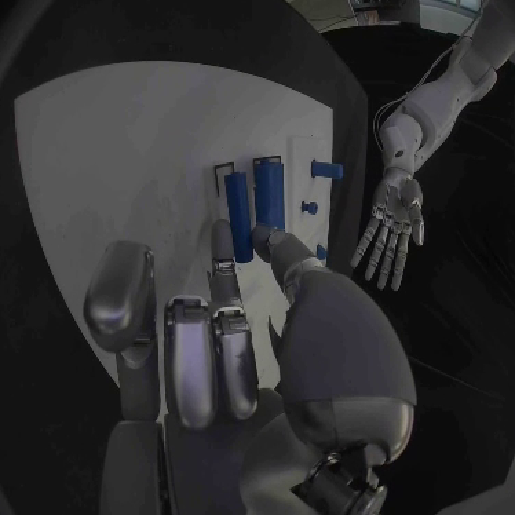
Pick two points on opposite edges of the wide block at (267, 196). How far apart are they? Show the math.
True span: about 2.5 cm
Edges: (256, 196), (284, 196)
Span in pixels = 284 - 256 = 28 px
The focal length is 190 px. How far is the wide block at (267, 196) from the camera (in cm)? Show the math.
Distance from the camera = focal length * true span / span in pixels = 190 * 2.5 / 28 = 17.0 cm
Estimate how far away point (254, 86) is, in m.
0.144
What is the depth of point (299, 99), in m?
0.198
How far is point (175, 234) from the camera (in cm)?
12.9
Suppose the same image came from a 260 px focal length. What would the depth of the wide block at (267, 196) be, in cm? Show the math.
Distance from the camera = focal length * true span / span in pixels = 260 * 2.5 / 28 = 23.2 cm
